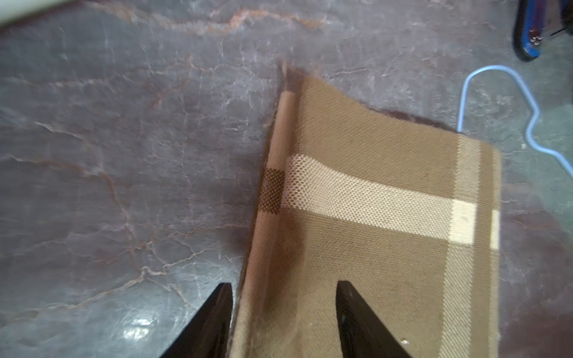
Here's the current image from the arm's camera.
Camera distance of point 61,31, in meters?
Close to 0.125 m.
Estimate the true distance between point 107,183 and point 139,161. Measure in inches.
approx 0.9 in
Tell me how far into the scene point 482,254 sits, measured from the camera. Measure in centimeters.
The camera is 17.1 cm from point 482,254.
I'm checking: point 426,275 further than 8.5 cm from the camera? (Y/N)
Y
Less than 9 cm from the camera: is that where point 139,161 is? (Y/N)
N
